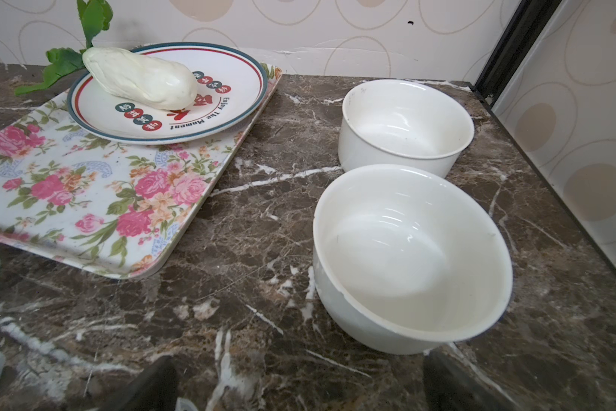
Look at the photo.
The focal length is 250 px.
Operator: How big is the gap between the gripper tips and the plate at pixel <230, 75> in centimetres? Round it.
Robot: About 32 cm from the plate at pixel <230, 75>.
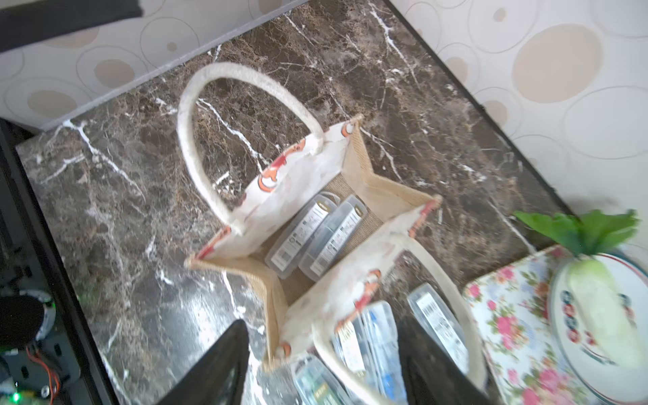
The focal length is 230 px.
Operator: How big is the gap between the gripper tips and the canvas bag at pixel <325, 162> in centimetres? Round it.
Robot: About 22 cm from the canvas bag.
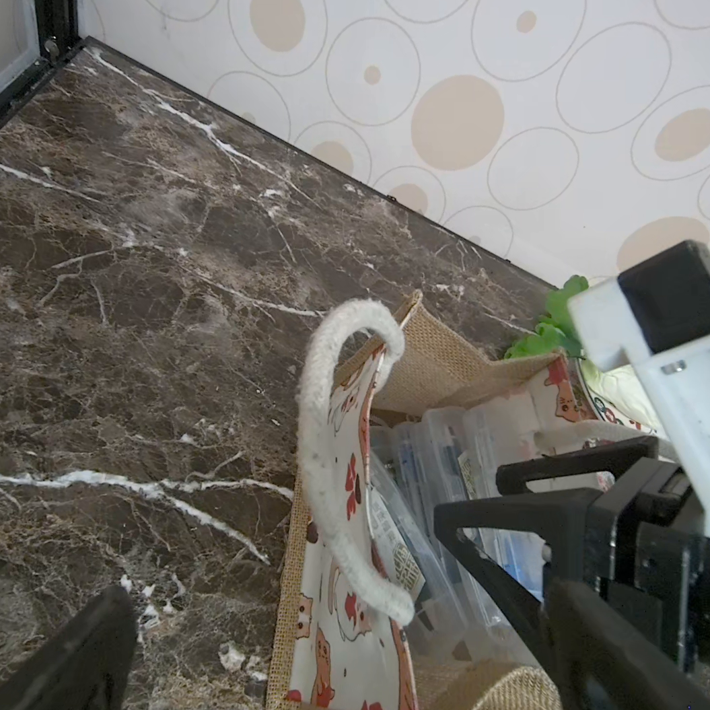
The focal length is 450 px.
Operator: How big is the gap between the gripper tips and the canvas bag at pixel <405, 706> in centimetres? Round it.
Robot: About 12 cm from the canvas bag.
